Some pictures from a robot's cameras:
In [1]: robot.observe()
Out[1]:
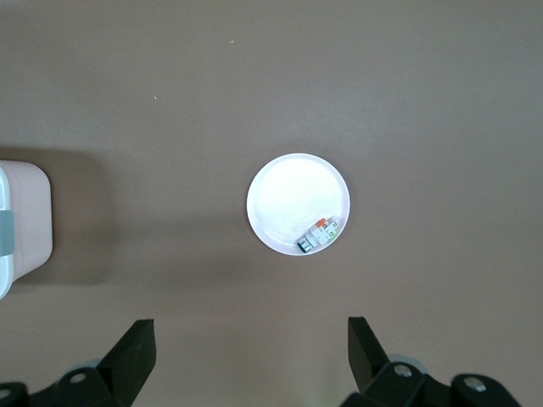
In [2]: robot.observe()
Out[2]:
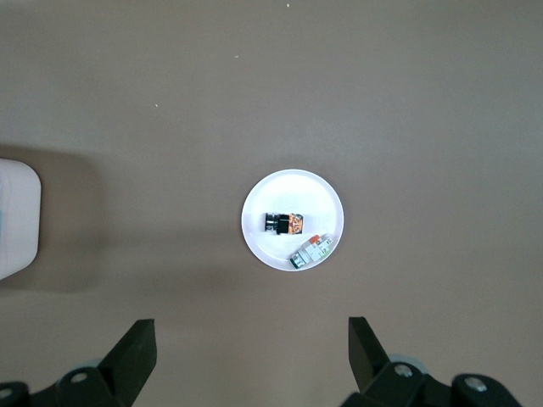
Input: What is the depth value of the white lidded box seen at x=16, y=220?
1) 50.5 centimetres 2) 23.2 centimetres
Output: 1
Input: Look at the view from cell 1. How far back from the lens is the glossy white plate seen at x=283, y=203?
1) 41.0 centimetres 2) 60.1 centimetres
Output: 2
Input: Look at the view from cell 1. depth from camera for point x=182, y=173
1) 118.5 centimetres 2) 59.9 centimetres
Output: 2
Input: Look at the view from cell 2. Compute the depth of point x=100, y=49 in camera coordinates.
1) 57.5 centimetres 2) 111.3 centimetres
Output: 1
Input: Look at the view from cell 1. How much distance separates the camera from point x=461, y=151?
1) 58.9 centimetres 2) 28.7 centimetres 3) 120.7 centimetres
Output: 1
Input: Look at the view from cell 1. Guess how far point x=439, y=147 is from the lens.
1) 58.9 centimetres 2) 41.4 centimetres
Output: 1
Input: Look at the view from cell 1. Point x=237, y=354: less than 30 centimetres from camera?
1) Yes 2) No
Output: 2
